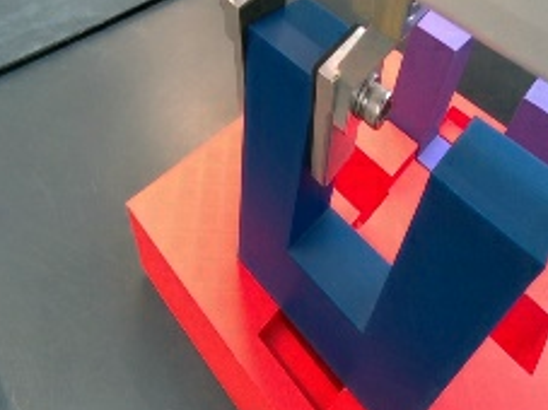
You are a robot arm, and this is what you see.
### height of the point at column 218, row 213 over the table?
Measured up from the table, the point at column 218, row 213 is at 5.3cm.

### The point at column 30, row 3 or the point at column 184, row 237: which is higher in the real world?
Of the point at column 30, row 3 and the point at column 184, row 237, the point at column 184, row 237 is higher.

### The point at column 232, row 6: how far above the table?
The point at column 232, row 6 is 15.8cm above the table.

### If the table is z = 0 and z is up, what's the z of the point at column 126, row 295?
The point at column 126, row 295 is 0.0cm above the table.

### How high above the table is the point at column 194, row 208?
Measured up from the table, the point at column 194, row 208 is at 5.3cm.

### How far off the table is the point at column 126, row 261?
The point at column 126, row 261 is 0.0cm above the table.

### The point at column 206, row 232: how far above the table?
Relative to the table, the height of the point at column 206, row 232 is 5.3cm.

